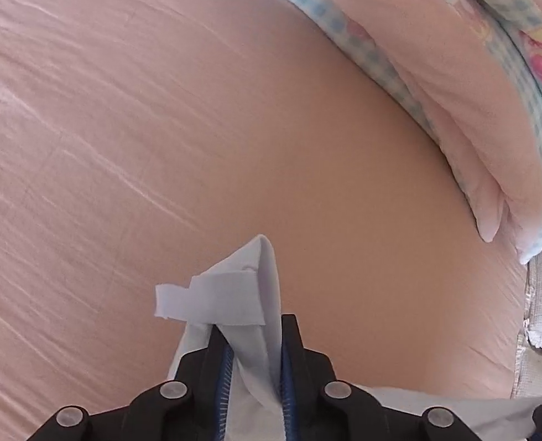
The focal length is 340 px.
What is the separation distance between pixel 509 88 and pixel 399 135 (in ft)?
0.635

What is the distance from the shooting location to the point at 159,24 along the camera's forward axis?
35.4 centimetres

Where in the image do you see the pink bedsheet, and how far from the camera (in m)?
(36, 106), 0.265 m

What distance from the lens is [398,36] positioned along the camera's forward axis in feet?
1.148

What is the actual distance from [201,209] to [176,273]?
66 millimetres

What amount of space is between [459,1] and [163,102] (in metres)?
0.398

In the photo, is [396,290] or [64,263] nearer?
[64,263]

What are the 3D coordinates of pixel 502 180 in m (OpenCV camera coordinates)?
(0.334, -0.060, 0.409)

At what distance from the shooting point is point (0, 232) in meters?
0.225

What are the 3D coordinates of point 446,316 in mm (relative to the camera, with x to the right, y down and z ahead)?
(256, 136, 436)

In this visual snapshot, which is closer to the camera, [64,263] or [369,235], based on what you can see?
[64,263]

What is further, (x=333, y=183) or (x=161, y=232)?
(x=333, y=183)

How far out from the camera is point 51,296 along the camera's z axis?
0.235 metres

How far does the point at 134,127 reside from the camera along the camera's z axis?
0.308m

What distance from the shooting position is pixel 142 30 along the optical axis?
0.341 m

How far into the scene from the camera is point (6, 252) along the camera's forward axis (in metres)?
0.224

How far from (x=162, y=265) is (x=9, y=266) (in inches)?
5.45

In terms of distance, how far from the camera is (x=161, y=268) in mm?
284
